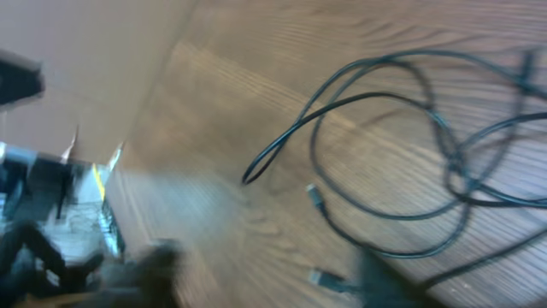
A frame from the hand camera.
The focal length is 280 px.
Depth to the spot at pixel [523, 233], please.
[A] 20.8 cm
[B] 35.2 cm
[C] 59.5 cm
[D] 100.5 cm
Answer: A
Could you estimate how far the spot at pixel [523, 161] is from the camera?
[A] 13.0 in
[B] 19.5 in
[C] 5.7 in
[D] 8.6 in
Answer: D
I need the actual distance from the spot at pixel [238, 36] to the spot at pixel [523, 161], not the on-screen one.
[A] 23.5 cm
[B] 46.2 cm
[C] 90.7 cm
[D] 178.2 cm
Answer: B
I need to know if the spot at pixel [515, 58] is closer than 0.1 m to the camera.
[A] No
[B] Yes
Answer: A
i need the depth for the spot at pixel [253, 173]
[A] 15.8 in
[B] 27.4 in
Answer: A
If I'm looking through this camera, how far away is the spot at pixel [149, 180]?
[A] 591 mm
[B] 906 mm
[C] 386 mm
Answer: A
